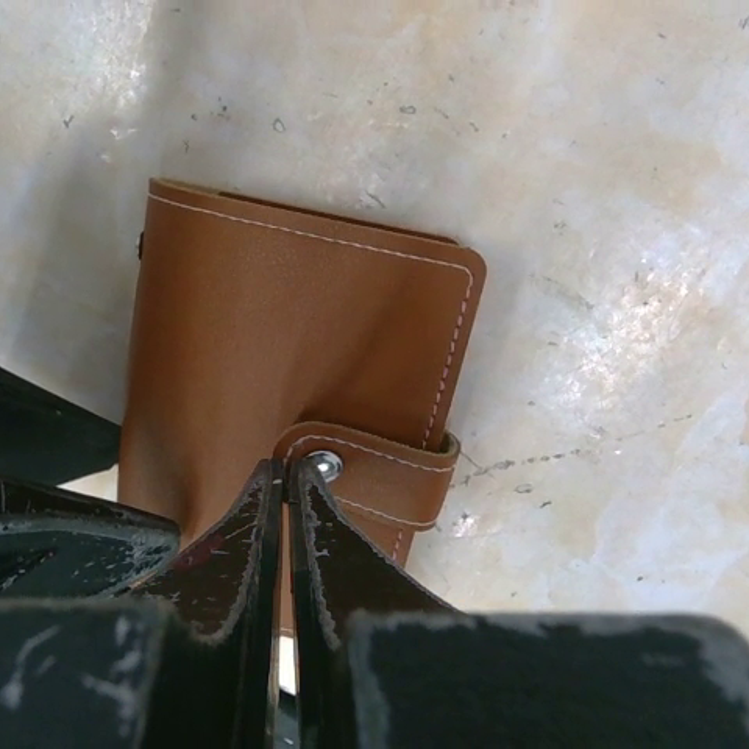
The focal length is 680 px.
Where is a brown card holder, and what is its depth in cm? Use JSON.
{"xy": [303, 319], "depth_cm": 14.9}
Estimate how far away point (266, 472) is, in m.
0.134
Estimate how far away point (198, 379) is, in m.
0.160
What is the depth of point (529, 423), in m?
0.159
